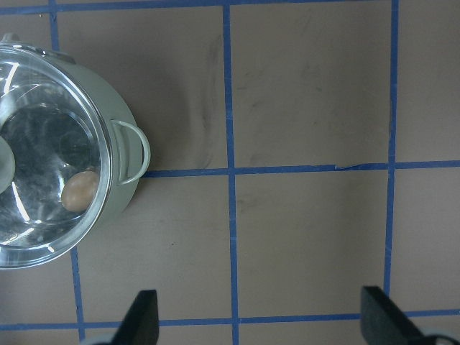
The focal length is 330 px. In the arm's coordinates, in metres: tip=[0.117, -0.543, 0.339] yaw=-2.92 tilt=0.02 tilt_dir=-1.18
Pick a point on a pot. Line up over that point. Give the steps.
Pot: pixel (75, 150)
Spot straight below the gripper: (241, 194)
Gap right in the image ≈ -0.223 m
Gap up in the image ≈ 0.071 m
Image right, in the arm's axes = (cos(yaw), sin(yaw)) = (cos(-2.92), sin(-2.92)) = (-0.976, -0.220)
Image up, in the arm's axes = (-sin(yaw), cos(yaw)) = (0.220, -0.976)
Move = gap right * image right + gap up * image up = -0.223 * (-0.976, -0.220) + 0.071 * (0.220, -0.976) = (0.233, -0.020) m
New position = tip + move = (0.117, -0.543) + (0.233, -0.020) = (0.350, -0.563) m
Distance to move = sqrt(0.233^2 + (-0.020)^2) = 0.234 m
Lined up before moving (within 0.02 m)? 0.234 >= 0.02, so no
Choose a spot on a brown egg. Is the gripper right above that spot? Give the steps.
Brown egg: pixel (79, 192)
Spot straight below the gripper: (241, 194)
Gap right in the image ≈ -0.207 m
Gap up in the image ≈ 0.018 m
Image right, in the arm's axes = (cos(yaw), sin(yaw)) = (cos(-2.92), sin(-2.92)) = (-0.976, -0.220)
Image up, in the arm's axes = (-sin(yaw), cos(yaw)) = (0.220, -0.976)
Move = gap right * image right + gap up * image up = -0.207 * (-0.976, -0.220) + 0.018 * (0.220, -0.976) = (0.206, 0.028) m
New position = tip + move = (0.117, -0.543) + (0.206, 0.028) = (0.323, -0.515) m
Distance to move = sqrt(0.206^2 + 0.028^2) = 0.208 m
Lined up (within 0.02 m)? 0.208 >= 0.02, so no
